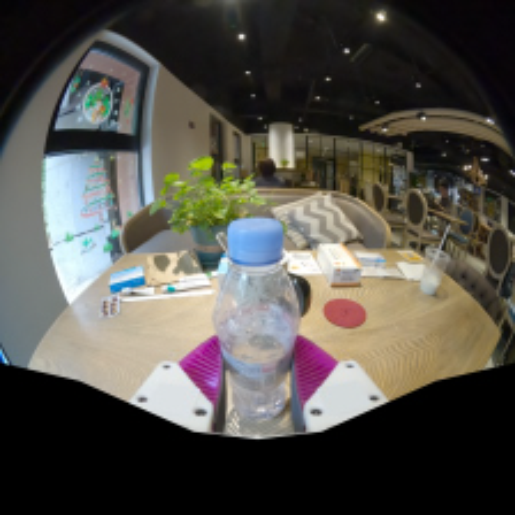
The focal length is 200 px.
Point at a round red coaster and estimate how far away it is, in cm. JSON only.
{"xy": [343, 311], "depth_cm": 35.9}
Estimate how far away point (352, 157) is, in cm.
526.6
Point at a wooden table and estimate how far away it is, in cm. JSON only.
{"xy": [139, 334], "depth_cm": 29.3}
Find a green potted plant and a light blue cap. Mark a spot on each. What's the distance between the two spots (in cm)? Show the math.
Green potted plant: at (212, 203), depth ≈ 47.6 cm
Light blue cap: at (256, 240), depth ≈ 8.7 cm
Difference across the image ≈ 16.7 cm
Depth difference = 47.6 − 8.7 = 38.9 cm
Distance = √(difference across the image² + depth difference²) = √(16.7² + 38.9²) = 42.3 cm
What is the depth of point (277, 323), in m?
0.095
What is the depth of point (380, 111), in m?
3.056
